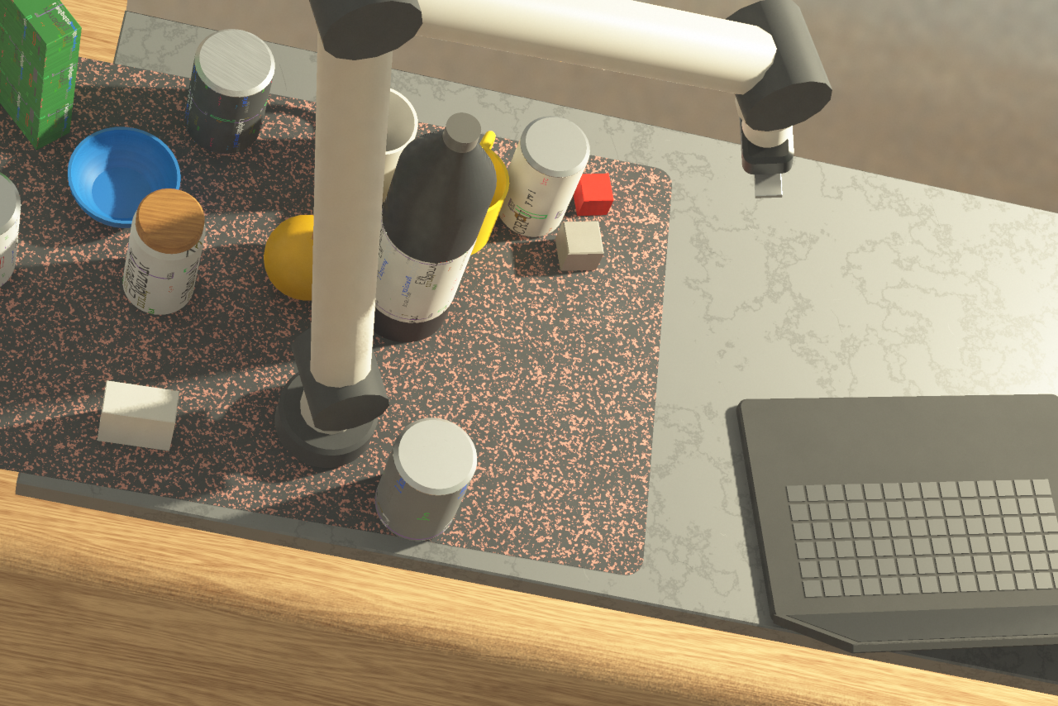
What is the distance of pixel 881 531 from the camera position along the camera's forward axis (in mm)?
2521

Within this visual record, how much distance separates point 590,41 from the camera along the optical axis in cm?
191.1

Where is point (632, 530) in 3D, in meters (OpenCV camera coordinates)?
(0.095, 0.162, 2.482)

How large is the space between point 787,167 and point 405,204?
0.349 m

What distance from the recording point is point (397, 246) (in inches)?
93.82

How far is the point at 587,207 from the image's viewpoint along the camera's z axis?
2610 mm

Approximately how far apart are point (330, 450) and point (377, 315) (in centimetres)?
14.9

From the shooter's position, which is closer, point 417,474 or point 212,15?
point 417,474

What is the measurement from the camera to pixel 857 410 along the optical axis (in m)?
2.576

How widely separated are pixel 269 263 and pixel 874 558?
2.034 ft

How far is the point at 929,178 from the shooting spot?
2996 millimetres

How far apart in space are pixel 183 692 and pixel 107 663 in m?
0.096

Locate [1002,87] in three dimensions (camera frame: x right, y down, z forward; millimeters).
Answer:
(494, -277, 2829)

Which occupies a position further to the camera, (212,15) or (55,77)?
(212,15)

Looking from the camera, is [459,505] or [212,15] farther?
[212,15]

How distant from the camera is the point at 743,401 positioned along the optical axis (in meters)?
2.555

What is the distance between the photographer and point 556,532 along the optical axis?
2465mm
